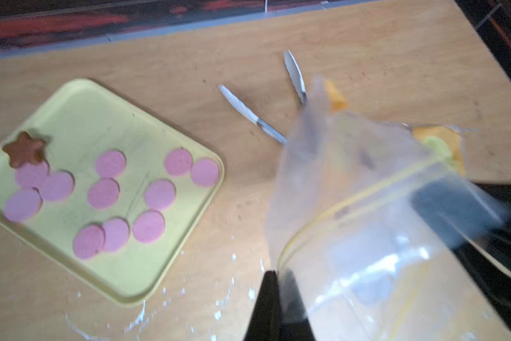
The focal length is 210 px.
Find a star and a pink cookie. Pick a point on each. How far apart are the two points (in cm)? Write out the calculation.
Star: at (23, 150), depth ≈ 31.6 cm
Pink cookie: at (149, 226), depth ≈ 30.2 cm
Offset across the image ≈ 22.2 cm
Depth offset = 31.6 − 30.2 = 1.4 cm
Distance = √(offset across the image² + depth offset²) = √(22.2² + 1.4²) = 22.2 cm
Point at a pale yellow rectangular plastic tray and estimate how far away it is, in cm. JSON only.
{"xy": [86, 121], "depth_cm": 34.1}
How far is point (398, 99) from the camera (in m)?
0.42
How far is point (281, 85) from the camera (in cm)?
40.0
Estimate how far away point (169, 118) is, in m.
0.36
